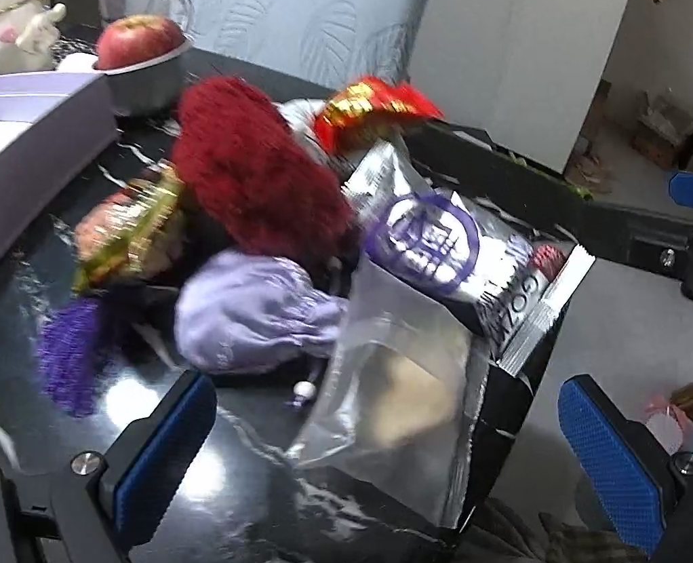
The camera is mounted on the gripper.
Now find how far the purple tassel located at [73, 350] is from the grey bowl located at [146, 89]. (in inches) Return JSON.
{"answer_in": 8.9}
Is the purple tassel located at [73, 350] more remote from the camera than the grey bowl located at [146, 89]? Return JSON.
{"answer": false}
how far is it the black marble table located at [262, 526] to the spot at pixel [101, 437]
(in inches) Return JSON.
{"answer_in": 3.1}
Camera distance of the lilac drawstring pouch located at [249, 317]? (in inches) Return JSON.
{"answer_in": 6.2}
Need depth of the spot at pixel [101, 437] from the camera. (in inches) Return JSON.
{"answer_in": 5.8}
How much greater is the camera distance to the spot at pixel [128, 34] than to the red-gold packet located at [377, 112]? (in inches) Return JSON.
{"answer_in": 2.2}
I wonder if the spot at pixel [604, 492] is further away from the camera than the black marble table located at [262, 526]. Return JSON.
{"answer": false}
